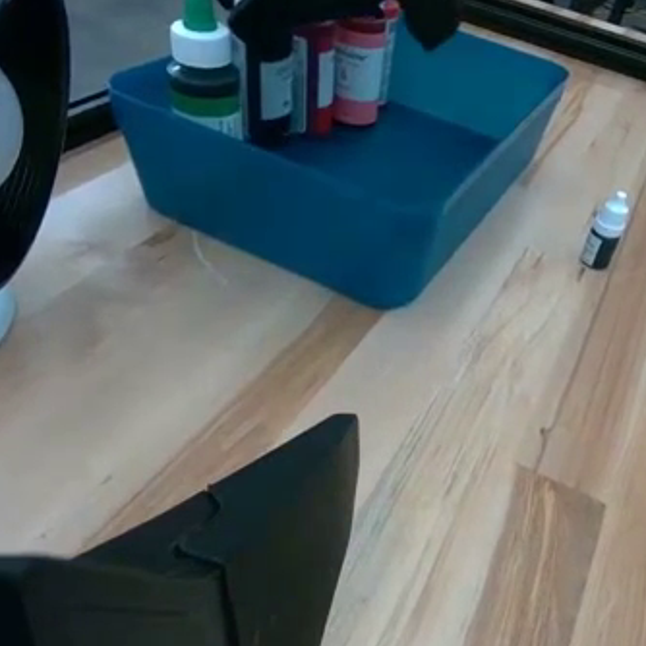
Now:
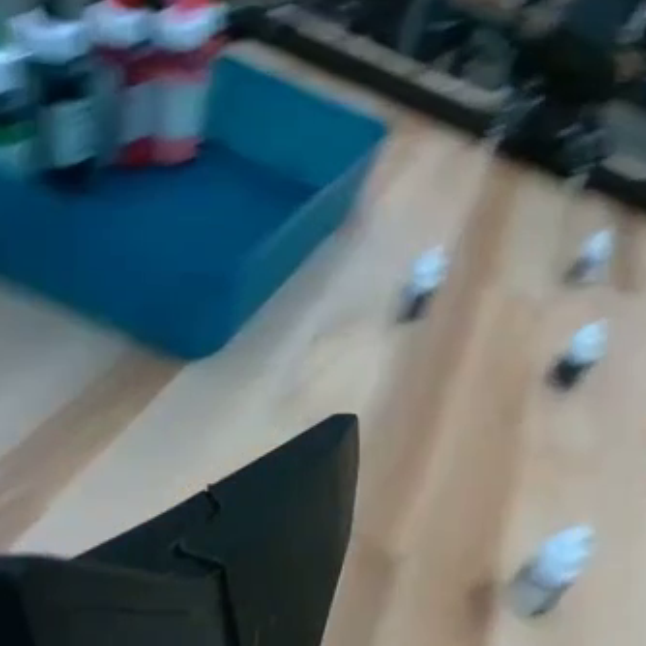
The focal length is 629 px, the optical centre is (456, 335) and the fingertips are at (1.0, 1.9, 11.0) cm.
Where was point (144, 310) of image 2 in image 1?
[344, 263]
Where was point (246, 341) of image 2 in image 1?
[437, 292]
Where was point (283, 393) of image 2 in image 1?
[475, 342]
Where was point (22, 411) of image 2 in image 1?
[243, 359]
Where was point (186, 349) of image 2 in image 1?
[382, 301]
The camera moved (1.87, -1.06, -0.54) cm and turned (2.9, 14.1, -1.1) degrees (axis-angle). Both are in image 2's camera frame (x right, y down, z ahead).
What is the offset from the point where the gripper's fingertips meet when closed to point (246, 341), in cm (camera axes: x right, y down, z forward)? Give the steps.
Match in image 1: (437, 292)
Lens distortion: small
Without the rotation = (437, 292) rotated by (-2.9, -14.1, 1.1) degrees = (278, 321)
Parallax in x = 278 − 246 = 32 px
Pixels from centre = 278 − 456 = -178 px
Depth = (focal length × move right − pixels from centre × move ahead) ÷ parallax = (629 × 1.87 − (-178) × (-0.54)) ÷ 32 = (1176.23 − 96.12) ÷ 32 = 1080.11 ÷ 32 = 33.8 cm
Right of the camera = (x − centre x) × depth ÷ focal length = (246 − 456) × 33.8 ÷ 629 = -11.3 cm
Down from the camera = (y − centre y) × depth ÷ focal length = (341 − 335) × 33.8 ÷ 629 = 0.3 cm
From the fingertips = (right, down, depth) − fingertips = (-11.3, 0.3, 33.8) − (1.0, 1.9, 11.0) = (-12.3, -1.6, 22.8) cm
Between the fingers? no
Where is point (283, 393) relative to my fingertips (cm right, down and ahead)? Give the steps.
Match in image 1: (475, 342)
Lens distortion: small
Without the rotation = (475, 342) rotated by (-2.9, -14.1, 1.1) degrees = (317, 373)
Parallax in x = 317 − 283 = 34 px
Pixels from centre = 317 − 456 = -139 px
Depth = (focal length × move right − pixels from centre × move ahead) ÷ parallax = (629 × 1.87 − (-139) × (-0.54)) ÷ 34 = (1176.23 − 75.06) ÷ 34 = 1101.17 ÷ 34 = 32.4 cm
Right of the camera = (x − centre x) × depth ÷ focal length = (283 − 456) × 32.4 ÷ 629 = -8.9 cm
Down from the camera = (y − centre y) × depth ÷ focal length = (393 − 335) × 32.4 ÷ 629 = 3.0 cm
From the fingertips = (right, down, depth) − fingertips = (-8.9, 3.0, 32.4) − (1.0, 1.9, 11.0) = (-9.9, 1.1, 21.4) cm
Between the fingers? no
